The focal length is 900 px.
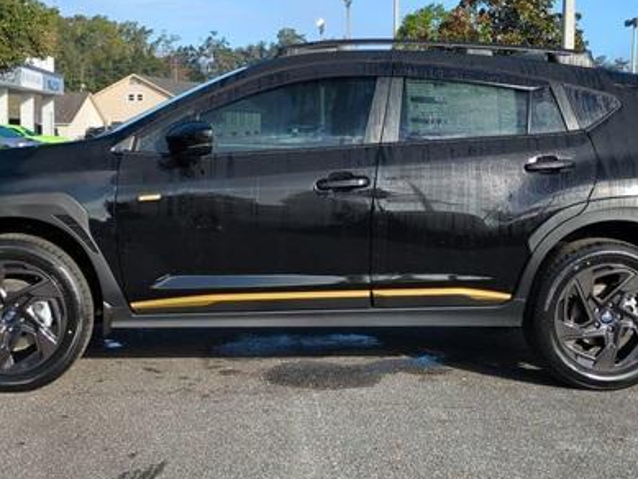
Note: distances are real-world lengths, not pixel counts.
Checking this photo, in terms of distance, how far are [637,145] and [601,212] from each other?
453 millimetres

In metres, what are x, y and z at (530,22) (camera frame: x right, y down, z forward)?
(4.60, -4.74, 19.67)

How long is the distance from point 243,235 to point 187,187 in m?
0.39

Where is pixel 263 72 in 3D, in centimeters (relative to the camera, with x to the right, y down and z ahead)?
(-31, -92, 495)

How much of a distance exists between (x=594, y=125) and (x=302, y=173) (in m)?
1.65

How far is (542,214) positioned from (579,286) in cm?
46

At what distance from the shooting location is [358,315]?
4.92 metres

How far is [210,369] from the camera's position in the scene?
5295mm

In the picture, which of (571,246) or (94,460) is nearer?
(94,460)

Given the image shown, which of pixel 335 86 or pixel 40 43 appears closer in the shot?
pixel 335 86

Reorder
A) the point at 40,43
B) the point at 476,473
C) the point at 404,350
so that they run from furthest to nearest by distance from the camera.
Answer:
the point at 40,43 > the point at 404,350 > the point at 476,473

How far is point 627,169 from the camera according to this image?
4.95 metres

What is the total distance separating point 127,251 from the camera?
4741 mm

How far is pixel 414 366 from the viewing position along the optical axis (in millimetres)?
5421

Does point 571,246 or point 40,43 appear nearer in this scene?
point 571,246

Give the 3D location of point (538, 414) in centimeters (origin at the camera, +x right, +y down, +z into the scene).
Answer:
(111, 89, 461)

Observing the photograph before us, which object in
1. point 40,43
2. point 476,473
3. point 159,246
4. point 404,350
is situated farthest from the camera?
point 40,43

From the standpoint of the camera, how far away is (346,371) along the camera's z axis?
5.29 meters

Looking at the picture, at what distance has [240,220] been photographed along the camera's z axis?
15.6 ft

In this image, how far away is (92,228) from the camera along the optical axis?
4.72 m

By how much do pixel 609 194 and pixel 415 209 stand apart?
105 cm

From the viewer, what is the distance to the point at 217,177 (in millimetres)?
4765

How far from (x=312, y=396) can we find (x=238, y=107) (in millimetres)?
1620
